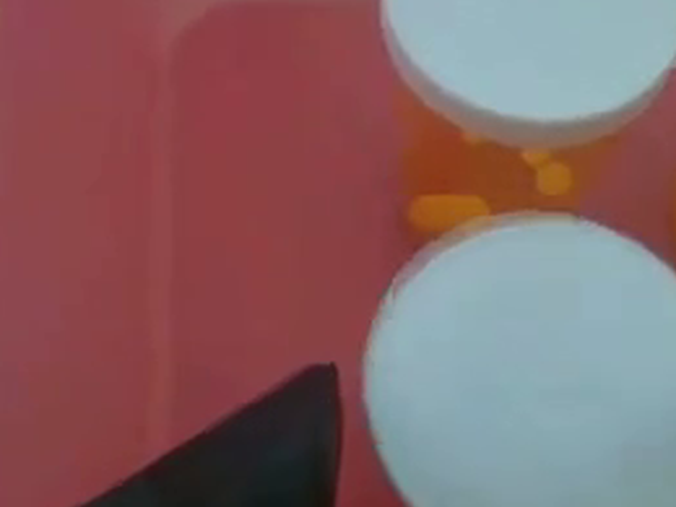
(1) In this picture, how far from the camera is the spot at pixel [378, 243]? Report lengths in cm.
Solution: The camera sees the spot at pixel [378, 243] at a depth of 17.6 centimetres.
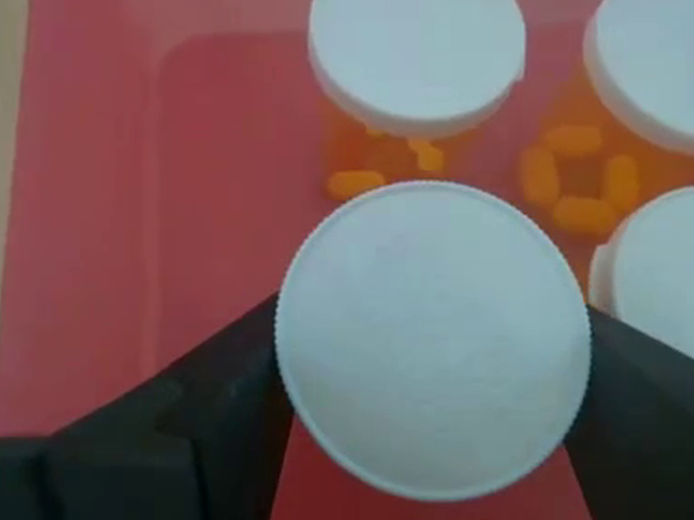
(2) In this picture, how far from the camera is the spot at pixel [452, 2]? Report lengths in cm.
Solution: The camera sees the spot at pixel [452, 2] at a depth of 12.2 centimetres.
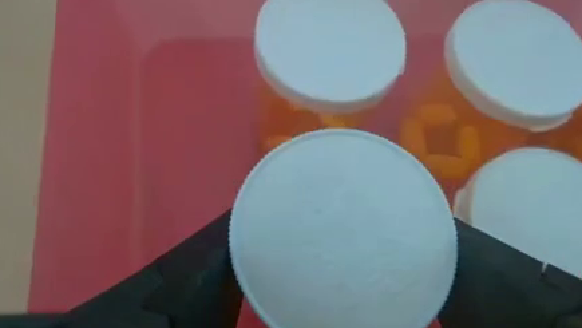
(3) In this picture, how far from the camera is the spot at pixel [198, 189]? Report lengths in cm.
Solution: The camera sees the spot at pixel [198, 189] at a depth of 17.1 centimetres.
